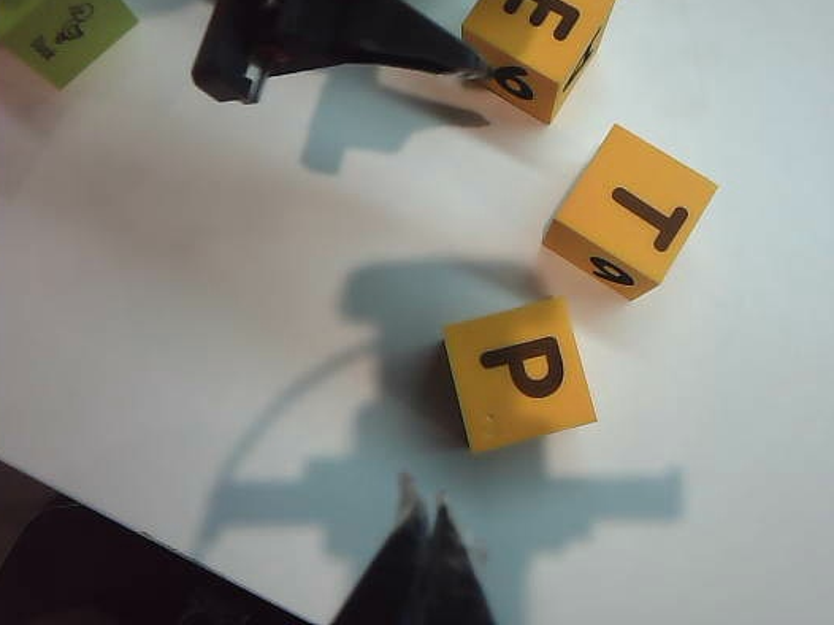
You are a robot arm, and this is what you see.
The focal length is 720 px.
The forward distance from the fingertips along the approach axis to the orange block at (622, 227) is nineteen centimetres.
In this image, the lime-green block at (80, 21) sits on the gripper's left.
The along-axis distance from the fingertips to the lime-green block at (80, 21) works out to twenty-six centimetres.
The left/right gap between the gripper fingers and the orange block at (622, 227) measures six centimetres right.
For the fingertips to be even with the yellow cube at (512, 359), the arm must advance fifteen centimetres.
